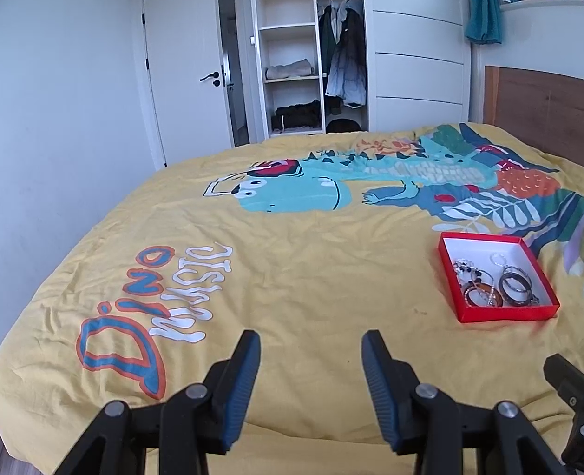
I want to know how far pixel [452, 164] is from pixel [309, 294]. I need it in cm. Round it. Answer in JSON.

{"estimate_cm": 85}

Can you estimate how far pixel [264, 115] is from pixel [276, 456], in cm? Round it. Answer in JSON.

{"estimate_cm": 175}

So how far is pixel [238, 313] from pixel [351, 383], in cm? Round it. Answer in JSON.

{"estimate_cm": 21}

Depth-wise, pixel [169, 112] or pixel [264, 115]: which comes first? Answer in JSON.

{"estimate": "pixel [264, 115]"}

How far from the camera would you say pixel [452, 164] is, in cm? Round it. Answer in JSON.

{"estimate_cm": 95}

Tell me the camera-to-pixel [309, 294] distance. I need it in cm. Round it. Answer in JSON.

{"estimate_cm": 46}

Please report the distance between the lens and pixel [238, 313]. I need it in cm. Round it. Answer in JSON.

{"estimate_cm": 44}

